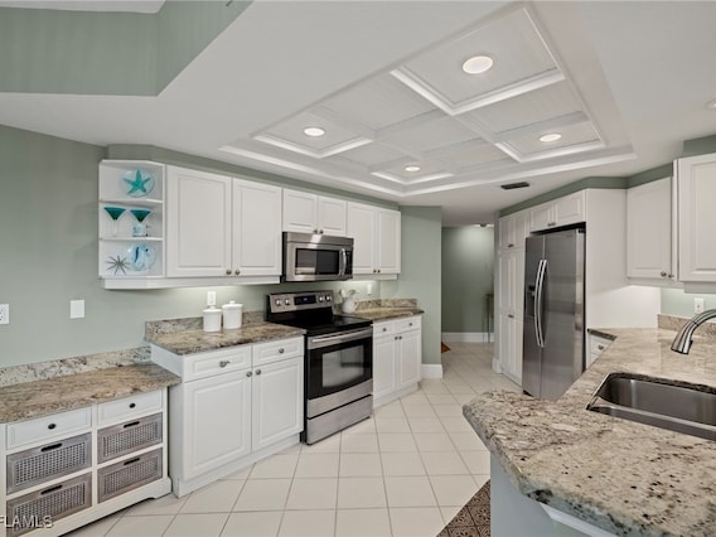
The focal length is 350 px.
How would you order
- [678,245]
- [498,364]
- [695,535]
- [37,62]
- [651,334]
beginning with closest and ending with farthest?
[695,535] → [37,62] → [678,245] → [651,334] → [498,364]

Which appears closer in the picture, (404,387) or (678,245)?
(678,245)

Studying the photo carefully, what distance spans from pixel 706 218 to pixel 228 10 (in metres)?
2.83

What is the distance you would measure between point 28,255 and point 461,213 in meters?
4.79

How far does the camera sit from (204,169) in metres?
2.77

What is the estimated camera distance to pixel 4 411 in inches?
70.5

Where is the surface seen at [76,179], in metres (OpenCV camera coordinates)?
(-1.89, -0.60, 2.41)

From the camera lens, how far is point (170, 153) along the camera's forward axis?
2.61 m

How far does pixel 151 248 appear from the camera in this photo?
2.55 metres

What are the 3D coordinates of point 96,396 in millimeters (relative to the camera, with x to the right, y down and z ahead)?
(-1456, 714, 2002)

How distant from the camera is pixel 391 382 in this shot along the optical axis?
3.83 metres

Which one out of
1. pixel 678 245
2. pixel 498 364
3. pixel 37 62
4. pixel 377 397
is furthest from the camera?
pixel 498 364

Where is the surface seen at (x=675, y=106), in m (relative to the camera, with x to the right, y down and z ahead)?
(1.63, -0.83, 1.74)

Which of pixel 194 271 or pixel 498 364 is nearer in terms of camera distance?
pixel 194 271

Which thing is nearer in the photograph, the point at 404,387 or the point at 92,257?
the point at 92,257

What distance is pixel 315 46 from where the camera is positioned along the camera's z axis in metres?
1.33

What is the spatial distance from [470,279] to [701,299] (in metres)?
4.42

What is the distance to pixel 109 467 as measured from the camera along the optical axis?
2071 millimetres

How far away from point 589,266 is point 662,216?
66cm

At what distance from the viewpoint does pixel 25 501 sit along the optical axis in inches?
71.4

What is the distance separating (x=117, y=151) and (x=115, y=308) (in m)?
1.09

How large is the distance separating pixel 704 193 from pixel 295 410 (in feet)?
10.6

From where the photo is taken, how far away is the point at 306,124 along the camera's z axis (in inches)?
95.9
